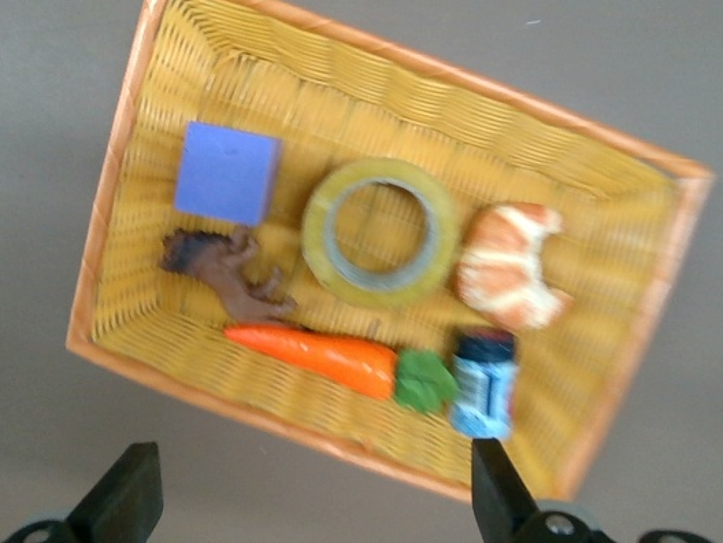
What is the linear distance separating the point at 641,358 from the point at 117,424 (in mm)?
449

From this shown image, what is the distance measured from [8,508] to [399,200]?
1.461 feet

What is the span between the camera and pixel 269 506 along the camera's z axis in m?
0.472

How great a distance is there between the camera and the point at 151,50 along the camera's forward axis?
0.338m

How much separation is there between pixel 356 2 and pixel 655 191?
0.258 metres

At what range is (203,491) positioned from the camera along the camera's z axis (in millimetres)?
470

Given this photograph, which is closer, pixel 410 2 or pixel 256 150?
pixel 256 150

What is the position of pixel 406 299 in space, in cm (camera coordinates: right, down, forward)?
(3.2, 2.0, 39.0)

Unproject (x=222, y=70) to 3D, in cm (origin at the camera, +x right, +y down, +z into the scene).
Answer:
(-10.5, -15.2, 39.4)

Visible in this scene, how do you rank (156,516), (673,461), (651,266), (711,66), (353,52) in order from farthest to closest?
(673,461) > (711,66) > (651,266) > (353,52) > (156,516)

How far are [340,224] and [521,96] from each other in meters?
0.166

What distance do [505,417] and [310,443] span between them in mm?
149

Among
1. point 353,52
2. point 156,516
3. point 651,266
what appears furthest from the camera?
point 651,266

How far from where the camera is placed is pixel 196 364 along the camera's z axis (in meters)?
0.407

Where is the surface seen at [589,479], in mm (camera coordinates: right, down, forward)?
(196, 178, 462)

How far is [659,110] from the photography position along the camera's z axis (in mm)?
404

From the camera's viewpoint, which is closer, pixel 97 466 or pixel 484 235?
pixel 484 235

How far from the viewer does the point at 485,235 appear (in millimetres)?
391

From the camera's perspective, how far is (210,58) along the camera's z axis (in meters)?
0.384

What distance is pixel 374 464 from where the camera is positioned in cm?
40.0

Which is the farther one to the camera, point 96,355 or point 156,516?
point 96,355

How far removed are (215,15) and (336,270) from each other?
0.193 metres

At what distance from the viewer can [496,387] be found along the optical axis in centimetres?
40.1
